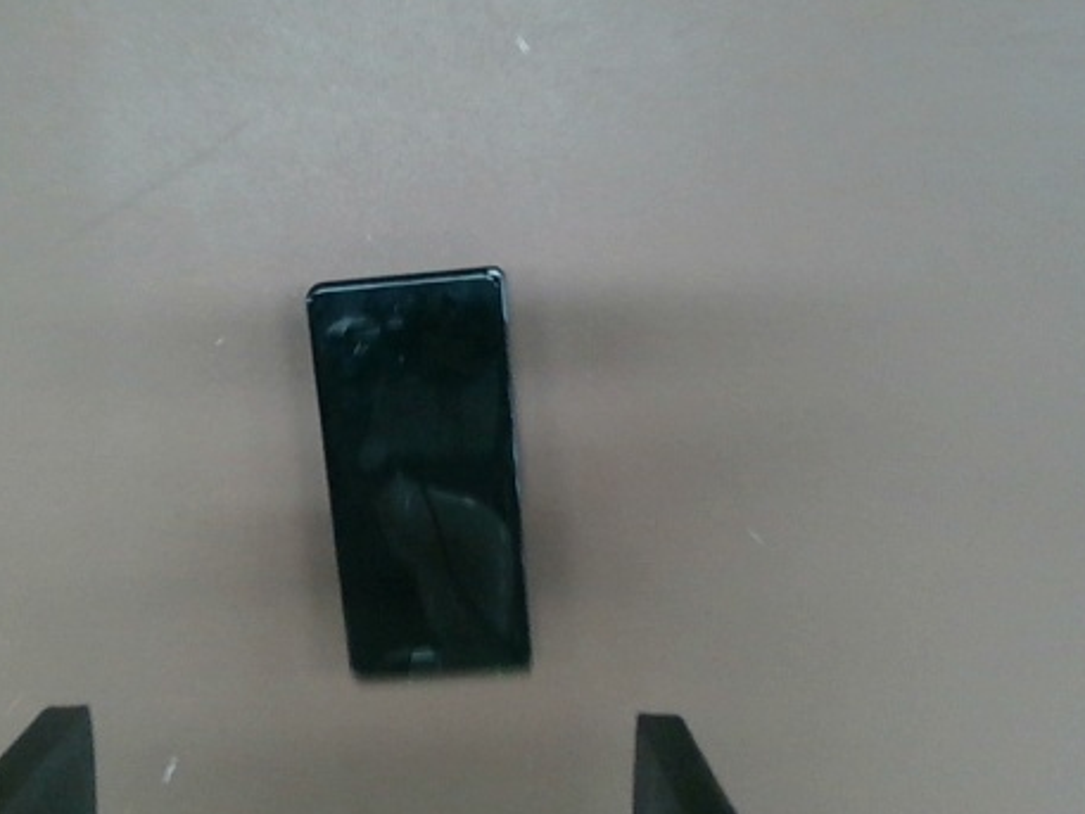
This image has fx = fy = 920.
(1) Test: the phone seen at (409, 350) width greater than 3.2 cm?
Solution: Yep.
(2) Measure the phone seen at (409, 350) for me, longest side.
Solution: Roughly 15.4 cm.
(3) I'd like the distance from the camera to the phone seen at (409, 350).
Solution: Roughly 33.1 cm.
